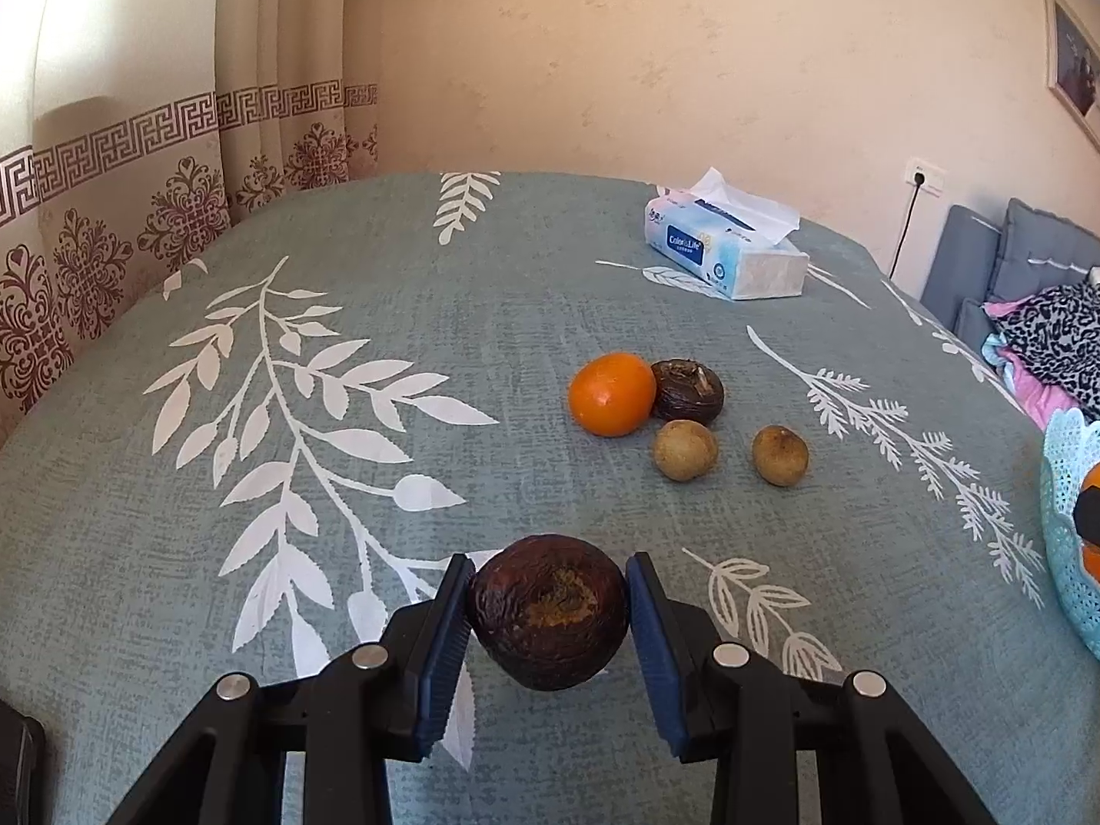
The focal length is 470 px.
Prompt: Which one would be bigger if you held them side by side, the tissue box at column 689, row 231 or the dark brown wrinkled fruit at column 548, row 605?
Response: The tissue box.

Prompt: Given a 0.029 m finger opening, is the orange at column 613, row 394 narrow enough? (yes/no)
Response: No.

Prompt: To move the orange at column 613, row 394 onto the spot where the dark brown wrinkled fruit at column 548, row 605 is, which way and how far in camera left/right, up/down and forward/back? Use meters.
Response: 0.027 m left, 0.057 m down, 0.101 m back.

Prompt: to bring the tissue box at column 689, row 231 to the dark brown wrinkled fruit at column 548, row 605, closer to camera or farther from camera?
Response: Closer.

Prompt: For reaching the tissue box at column 689, row 231, does the dark brown wrinkled fruit at column 548, row 605 go up or down in the picture?
Response: Up.

